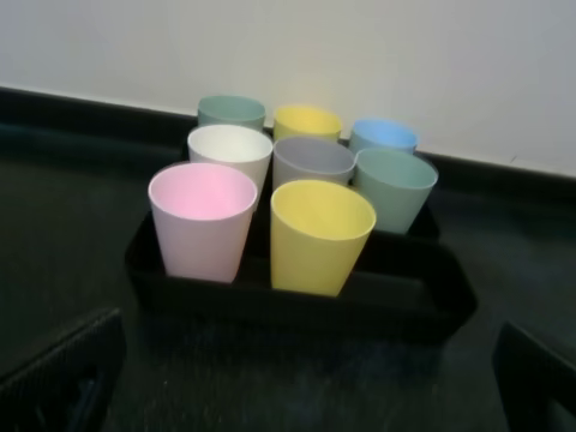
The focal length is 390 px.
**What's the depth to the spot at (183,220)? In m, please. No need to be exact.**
about 0.25 metres

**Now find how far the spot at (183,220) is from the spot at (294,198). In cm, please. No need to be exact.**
about 9 centimetres

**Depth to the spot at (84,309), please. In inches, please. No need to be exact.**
about 11 inches

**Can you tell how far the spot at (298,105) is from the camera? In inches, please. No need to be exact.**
about 19 inches

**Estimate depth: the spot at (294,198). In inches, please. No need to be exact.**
about 12 inches

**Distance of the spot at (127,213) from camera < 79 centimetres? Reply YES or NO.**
YES

